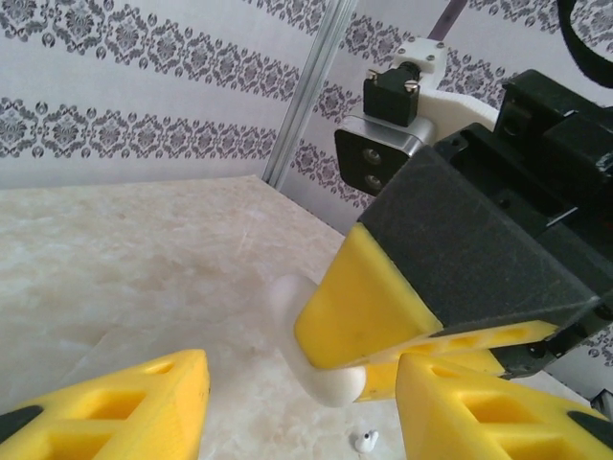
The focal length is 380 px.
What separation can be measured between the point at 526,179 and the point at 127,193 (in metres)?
0.55

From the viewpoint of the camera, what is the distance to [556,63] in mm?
571

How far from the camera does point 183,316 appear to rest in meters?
0.38

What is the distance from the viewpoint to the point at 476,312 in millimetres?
87

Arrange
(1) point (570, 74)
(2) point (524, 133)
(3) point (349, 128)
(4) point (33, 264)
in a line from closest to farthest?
(2) point (524, 133)
(3) point (349, 128)
(4) point (33, 264)
(1) point (570, 74)

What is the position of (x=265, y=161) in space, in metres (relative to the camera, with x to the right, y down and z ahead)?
(-0.077, -0.161, 0.850)

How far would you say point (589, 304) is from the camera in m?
0.08

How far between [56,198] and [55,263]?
13.1 centimetres

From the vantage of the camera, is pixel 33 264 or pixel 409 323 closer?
pixel 409 323

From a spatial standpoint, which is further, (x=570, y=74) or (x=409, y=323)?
(x=570, y=74)

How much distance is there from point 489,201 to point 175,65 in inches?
22.11

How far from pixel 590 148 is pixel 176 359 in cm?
11.2

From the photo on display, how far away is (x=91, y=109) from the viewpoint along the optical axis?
48.9 cm

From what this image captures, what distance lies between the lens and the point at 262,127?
0.78m

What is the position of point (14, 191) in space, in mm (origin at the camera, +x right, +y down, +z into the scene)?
(-342, -50, 446)

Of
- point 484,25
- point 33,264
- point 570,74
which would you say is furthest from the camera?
point 484,25

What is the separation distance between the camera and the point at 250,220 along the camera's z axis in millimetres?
629

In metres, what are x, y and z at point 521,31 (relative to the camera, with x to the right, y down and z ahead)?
(0.350, -0.319, 0.588)

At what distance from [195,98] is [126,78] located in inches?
4.94

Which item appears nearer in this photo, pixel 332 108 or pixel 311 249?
pixel 311 249

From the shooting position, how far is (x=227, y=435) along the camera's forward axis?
29.1 centimetres

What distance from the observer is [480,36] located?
621 millimetres

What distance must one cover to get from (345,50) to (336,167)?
0.765 ft
